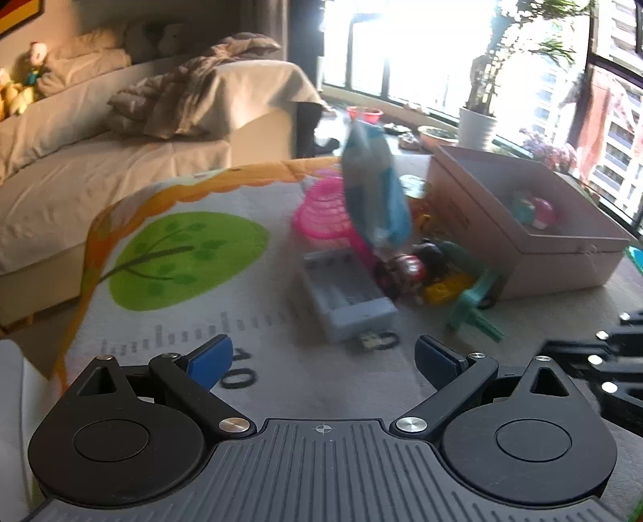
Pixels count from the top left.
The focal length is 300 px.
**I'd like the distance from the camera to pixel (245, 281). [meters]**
Roughly 0.230 meters.

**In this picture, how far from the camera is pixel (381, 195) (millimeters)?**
Pixel (381, 195) sits about 206 millimeters away.

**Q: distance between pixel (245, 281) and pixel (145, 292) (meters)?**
Approximately 0.086 meters.

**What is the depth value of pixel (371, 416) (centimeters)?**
I'd say 15.3 centimeters.

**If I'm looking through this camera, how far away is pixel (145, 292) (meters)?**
0.214 meters from the camera.

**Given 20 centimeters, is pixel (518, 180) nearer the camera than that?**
no

